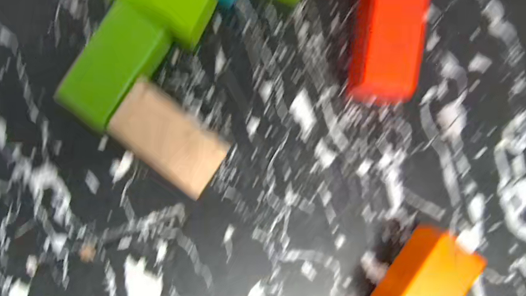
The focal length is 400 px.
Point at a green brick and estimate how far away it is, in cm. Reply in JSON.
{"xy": [124, 51], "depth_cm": 20.8}
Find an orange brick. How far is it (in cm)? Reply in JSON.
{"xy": [434, 272], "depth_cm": 21.7}
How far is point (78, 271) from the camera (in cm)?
24.1
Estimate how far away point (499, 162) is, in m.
0.247
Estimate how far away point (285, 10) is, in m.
0.239
